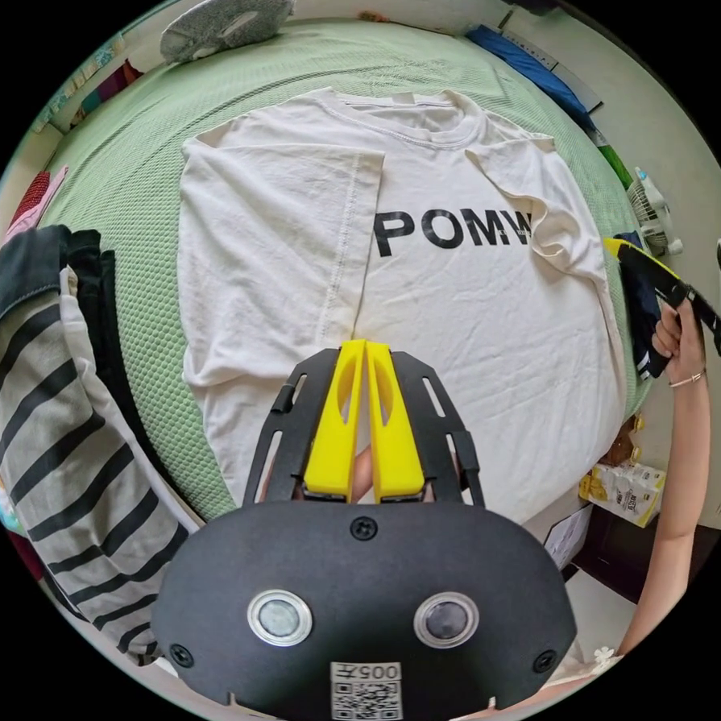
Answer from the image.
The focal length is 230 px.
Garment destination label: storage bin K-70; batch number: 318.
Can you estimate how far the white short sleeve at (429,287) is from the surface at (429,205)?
Measured in 3D, the distance from the surface at (429,205) to the white short sleeve at (429,287) is 8 cm.
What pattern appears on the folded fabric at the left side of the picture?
The fabric has dark stripes on a light grey background.
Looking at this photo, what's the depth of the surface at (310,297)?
The surface at (310,297) sits 17 cm from the camera.
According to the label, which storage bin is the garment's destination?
The garment's destination is storage bin K-70.
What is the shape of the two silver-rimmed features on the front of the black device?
They are round.
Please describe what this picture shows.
A fisheye view shows a black gripper with yellow jaws in front of a white T-shirt laid on a green textured bed cover, with other clothing at the left and a person's arm holding a similar yellow-and-black device at the right.
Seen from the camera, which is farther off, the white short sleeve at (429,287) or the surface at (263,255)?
Comparing how far the white short sleeve at (429,287) and the surface at (263,255) are from the camera, the farther is the white short sleeve at (429,287).
